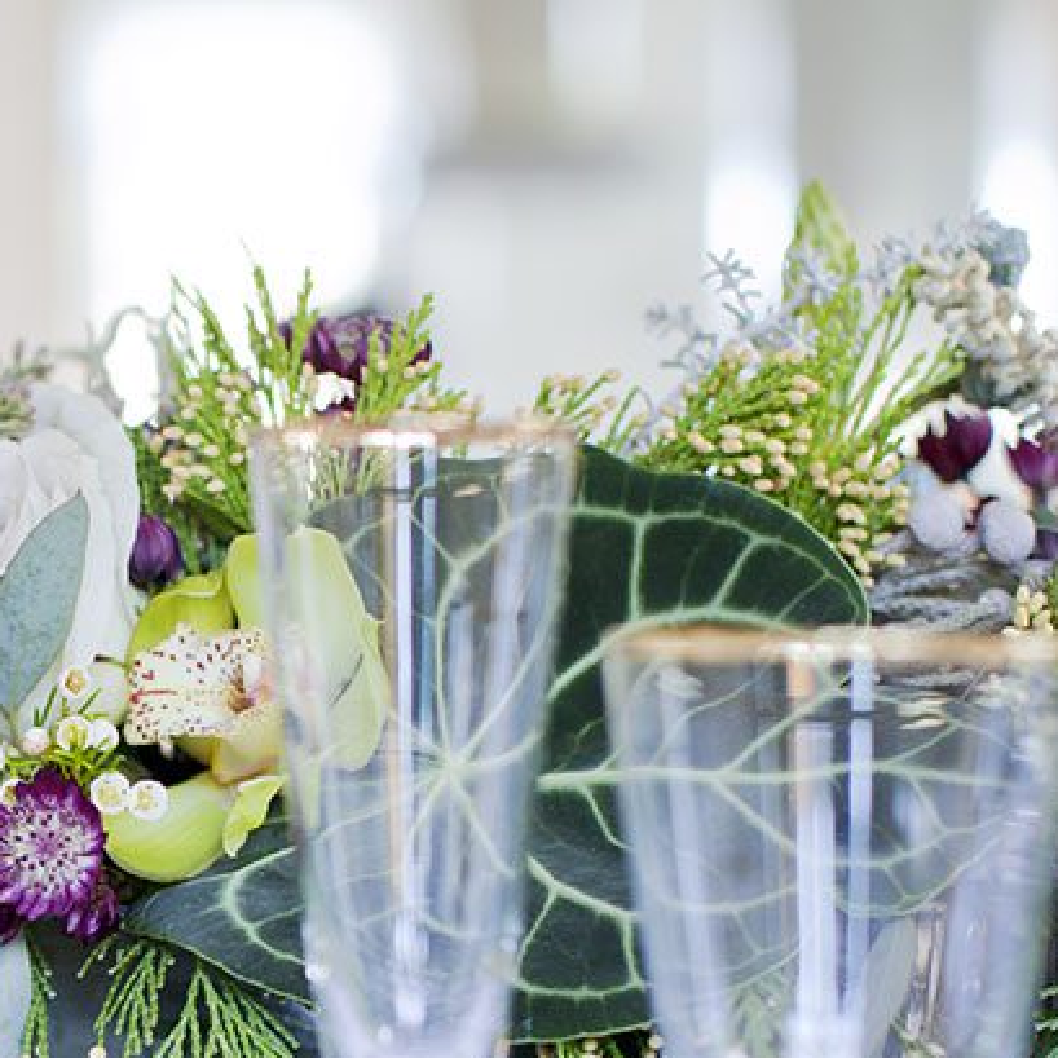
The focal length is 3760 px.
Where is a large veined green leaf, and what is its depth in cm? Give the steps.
Pixel: (572, 787)
Edge pixels: (303, 994), (785, 513)
Apparent size = sqrt((785 - 303)^2 + (994 - 513)^2) = 681 px
True size: about 14.1 cm
Distance from the camera = focal length * true size / apparent size = 3760 * 14.1 / 681 = 77.9 cm
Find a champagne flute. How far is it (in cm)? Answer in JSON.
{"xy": [410, 883], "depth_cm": 69.4}
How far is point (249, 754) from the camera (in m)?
0.79
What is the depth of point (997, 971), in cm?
66.2
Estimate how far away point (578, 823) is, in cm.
78.4
